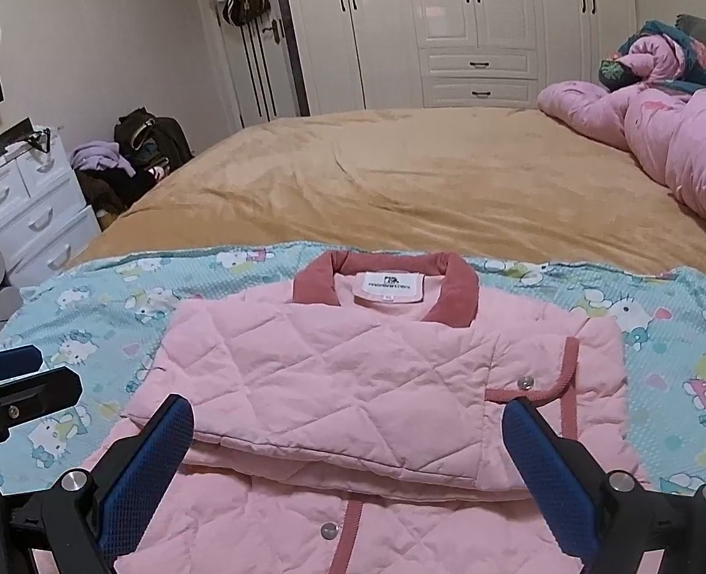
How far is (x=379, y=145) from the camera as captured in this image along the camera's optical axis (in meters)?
1.108

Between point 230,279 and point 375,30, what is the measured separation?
2266 mm

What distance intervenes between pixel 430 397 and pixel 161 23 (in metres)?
3.183

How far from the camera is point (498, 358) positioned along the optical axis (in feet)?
1.026

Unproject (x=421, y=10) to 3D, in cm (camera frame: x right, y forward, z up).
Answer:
(44.1, 194.2, 176.9)

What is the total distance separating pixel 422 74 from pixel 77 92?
2.179m

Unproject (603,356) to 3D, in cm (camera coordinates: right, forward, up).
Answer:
(24.8, 31.4, -6.7)

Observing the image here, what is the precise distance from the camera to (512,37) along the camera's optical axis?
1.921 metres

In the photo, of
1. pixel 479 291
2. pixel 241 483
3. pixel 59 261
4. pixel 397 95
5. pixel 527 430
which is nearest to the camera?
pixel 527 430

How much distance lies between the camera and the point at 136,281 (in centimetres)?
64.2

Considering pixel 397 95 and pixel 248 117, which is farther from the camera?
pixel 248 117

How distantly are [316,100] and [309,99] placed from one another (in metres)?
0.051

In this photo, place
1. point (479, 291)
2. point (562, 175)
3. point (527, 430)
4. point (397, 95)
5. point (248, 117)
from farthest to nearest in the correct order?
point (248, 117) → point (397, 95) → point (562, 175) → point (479, 291) → point (527, 430)

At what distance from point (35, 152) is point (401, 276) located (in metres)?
1.633

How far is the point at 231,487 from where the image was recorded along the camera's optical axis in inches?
11.62

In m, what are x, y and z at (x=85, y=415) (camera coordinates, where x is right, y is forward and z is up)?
(-0.355, 0.394, -0.169)

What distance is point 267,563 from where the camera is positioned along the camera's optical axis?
23.2 cm

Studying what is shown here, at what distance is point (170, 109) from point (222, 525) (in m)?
2.952

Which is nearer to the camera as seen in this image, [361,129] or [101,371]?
[101,371]

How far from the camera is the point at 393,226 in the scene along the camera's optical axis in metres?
0.668

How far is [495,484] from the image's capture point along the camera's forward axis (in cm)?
24.0

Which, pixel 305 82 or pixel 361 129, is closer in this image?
pixel 361 129

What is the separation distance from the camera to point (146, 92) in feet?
7.062
